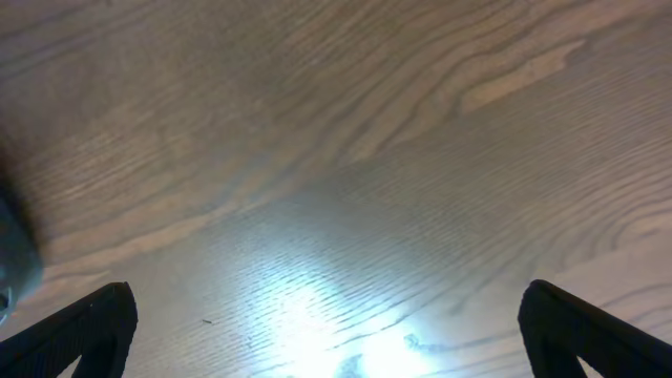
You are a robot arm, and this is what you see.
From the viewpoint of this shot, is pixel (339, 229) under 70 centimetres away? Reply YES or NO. YES
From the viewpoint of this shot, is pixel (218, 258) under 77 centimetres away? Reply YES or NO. YES
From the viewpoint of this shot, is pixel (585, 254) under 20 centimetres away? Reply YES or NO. NO
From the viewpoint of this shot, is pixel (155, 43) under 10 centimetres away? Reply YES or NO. NO
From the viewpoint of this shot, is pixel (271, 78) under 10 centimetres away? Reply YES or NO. NO
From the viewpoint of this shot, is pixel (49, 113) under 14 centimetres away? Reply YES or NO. NO
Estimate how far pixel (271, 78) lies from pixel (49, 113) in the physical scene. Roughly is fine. 21 centimetres
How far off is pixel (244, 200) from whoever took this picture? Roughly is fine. 32 centimetres
